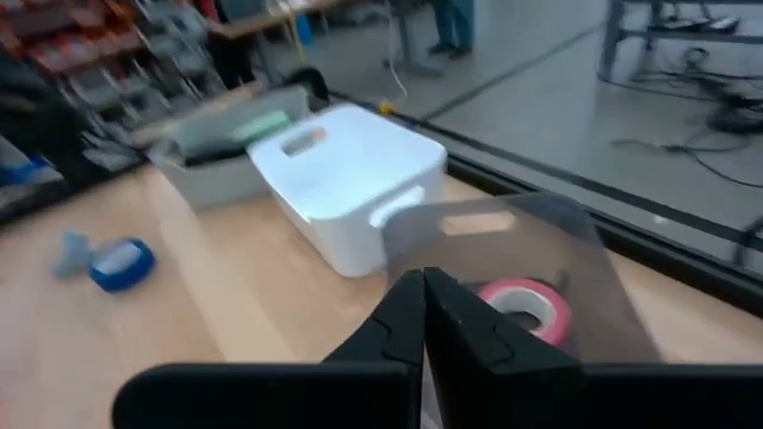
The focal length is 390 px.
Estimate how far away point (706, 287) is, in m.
0.276
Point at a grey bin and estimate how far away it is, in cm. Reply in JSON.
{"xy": [212, 185], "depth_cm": 48.1}
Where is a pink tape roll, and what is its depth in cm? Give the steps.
Location: (518, 296)
Endpoints: (496, 281), (570, 329)
Size in the image = sqrt((570 - 496)**2 + (329 - 281)**2) = 88 px
Real size ~ 5.8 cm
Depth = focal length * real size / size in the image = 390 * 5.8 / 88 = 25.7 cm
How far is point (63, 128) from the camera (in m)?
0.570
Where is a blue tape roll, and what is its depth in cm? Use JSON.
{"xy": [123, 262], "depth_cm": 40.6}
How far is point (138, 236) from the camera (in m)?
0.484
